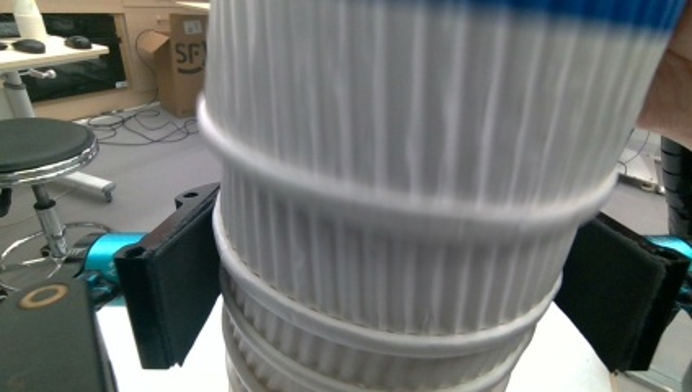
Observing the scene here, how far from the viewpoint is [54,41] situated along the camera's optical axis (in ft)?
4.36

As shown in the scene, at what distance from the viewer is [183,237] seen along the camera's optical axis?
7.2cm

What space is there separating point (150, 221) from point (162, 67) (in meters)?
1.45

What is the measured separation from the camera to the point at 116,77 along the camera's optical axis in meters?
2.44

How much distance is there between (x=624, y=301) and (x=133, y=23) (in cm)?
297.6

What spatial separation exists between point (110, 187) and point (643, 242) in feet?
6.10

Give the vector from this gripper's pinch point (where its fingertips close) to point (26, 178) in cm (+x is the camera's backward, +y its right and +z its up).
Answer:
(-70.4, -75.3, 4.7)

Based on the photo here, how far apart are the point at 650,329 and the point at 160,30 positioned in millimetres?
2999

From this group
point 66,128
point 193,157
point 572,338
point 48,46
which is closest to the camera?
point 572,338

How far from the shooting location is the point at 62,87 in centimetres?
218.3

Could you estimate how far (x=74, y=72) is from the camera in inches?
87.24

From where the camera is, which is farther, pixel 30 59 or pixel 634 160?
pixel 634 160

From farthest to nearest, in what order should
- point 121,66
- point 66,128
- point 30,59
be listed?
point 121,66 > point 30,59 > point 66,128

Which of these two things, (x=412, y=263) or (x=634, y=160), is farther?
(x=634, y=160)

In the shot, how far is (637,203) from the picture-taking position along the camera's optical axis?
6.913ft

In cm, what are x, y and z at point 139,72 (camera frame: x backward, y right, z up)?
(-252.3, -148.3, 88.3)

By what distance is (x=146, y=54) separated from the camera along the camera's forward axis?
2434mm

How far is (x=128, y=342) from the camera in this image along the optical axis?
343 mm

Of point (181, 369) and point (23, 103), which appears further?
point (23, 103)

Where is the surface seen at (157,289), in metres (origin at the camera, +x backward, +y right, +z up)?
(-0.065, -0.035, -0.017)

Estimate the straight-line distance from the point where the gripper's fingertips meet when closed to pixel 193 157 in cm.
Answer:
211.3

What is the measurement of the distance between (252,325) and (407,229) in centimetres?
3.7

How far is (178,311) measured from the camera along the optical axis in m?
0.07

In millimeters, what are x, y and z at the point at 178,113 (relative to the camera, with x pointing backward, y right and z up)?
(-2494, -1184, 582)

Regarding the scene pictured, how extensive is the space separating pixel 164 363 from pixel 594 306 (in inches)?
3.58

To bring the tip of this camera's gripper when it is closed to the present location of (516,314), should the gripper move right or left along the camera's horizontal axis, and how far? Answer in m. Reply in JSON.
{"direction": "right", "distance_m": 0.017}

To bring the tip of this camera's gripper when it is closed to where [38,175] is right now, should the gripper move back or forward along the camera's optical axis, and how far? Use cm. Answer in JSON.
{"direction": "forward", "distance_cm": 71.9}
